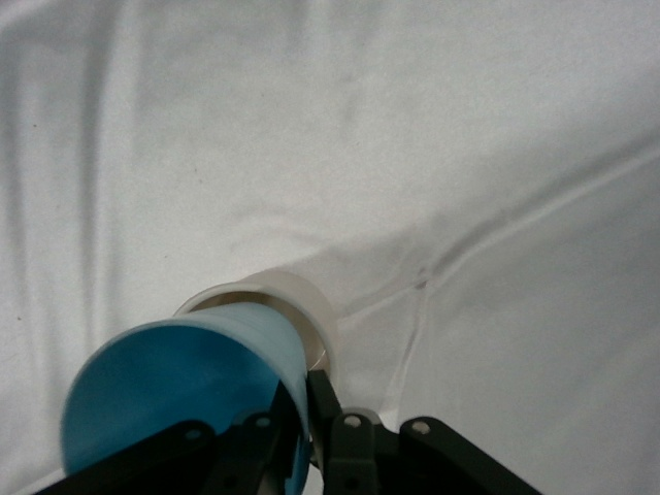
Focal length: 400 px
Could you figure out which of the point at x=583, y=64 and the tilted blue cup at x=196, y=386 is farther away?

point at x=583, y=64

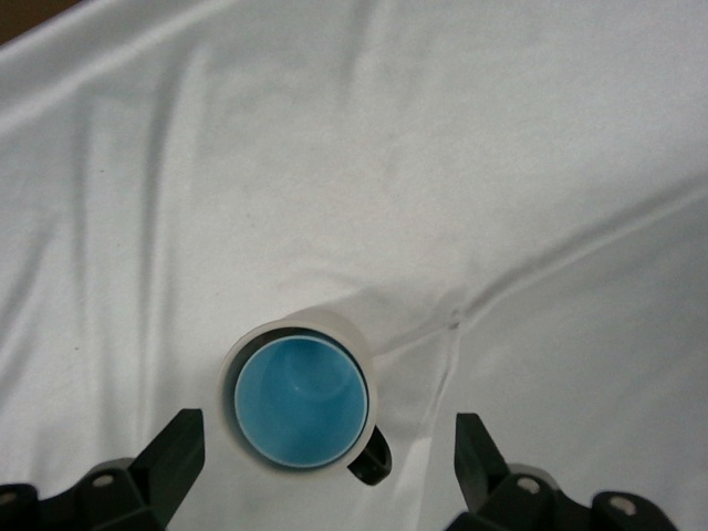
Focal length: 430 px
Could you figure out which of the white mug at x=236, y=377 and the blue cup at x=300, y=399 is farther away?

blue cup

